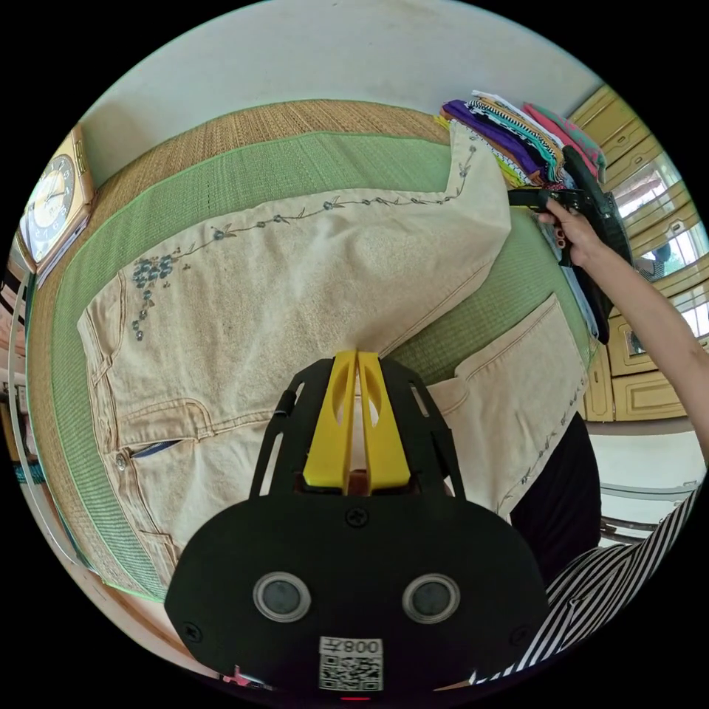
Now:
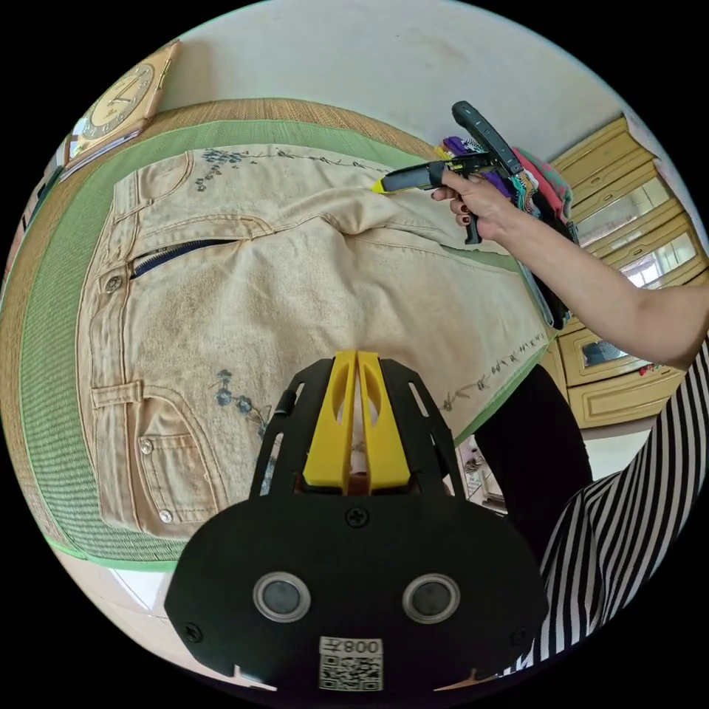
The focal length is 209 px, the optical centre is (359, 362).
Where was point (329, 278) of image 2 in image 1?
hidden
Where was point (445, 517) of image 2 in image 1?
on the gripper
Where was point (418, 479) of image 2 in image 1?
on the gripper
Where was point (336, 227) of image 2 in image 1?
hidden
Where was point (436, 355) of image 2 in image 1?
hidden
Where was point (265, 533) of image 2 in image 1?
on the gripper
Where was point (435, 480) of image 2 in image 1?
on the gripper
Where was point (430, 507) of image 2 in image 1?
on the gripper
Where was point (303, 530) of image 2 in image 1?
on the gripper
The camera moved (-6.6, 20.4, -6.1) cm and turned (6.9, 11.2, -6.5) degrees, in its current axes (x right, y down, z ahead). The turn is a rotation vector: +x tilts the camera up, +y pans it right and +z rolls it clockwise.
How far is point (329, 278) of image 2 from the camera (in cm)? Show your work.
In image 1: hidden, so can't triangulate
Estimated depth ≈ 22.0 cm
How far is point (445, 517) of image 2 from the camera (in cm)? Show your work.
In image 1: it moves with the camera, so can't triangulate
Estimated depth ≈ 4.6 cm
